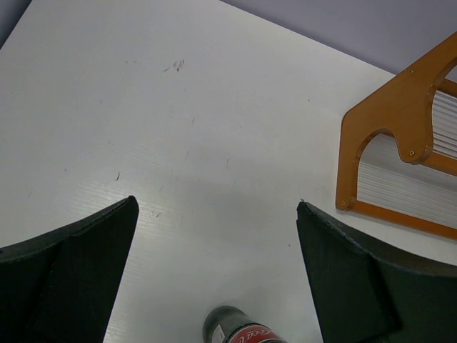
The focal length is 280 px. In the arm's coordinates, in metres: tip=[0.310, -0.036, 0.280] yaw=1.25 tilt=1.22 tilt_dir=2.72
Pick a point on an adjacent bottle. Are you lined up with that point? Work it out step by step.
Adjacent bottle: at (227, 324)
Where the gripper would land if lowered vertically: (171, 243)
Gap right in the image ≈ 0.061 m
Gap up in the image ≈ -0.090 m
Image right, in the arm's axes = (cos(yaw), sin(yaw)) = (cos(1.25), sin(1.25)) = (0.315, 0.949)
Image up, in the arm's axes = (-sin(yaw), cos(yaw)) = (-0.949, 0.315)
Move = gap right · image right + gap up · image up = 0.061 · (0.315, 0.949) + (-0.090) · (-0.949, 0.315) = (0.105, 0.030) m
New position = tip + move = (0.310, -0.036) + (0.105, 0.030) = (0.415, -0.006) m
Length of the move = √(0.105² + 0.030²) = 0.109 m
Lined up (within 0.02 m)? 0.109 ≥ 0.02, so no
